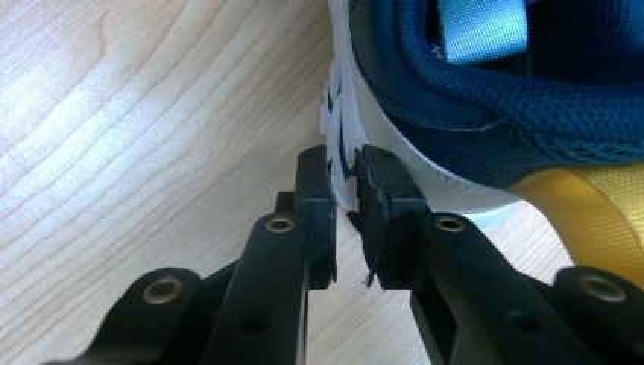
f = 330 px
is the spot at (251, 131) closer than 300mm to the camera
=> yep
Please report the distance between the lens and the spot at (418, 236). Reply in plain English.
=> Estimated at 81mm.
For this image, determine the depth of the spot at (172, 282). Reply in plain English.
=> It's about 63mm away.
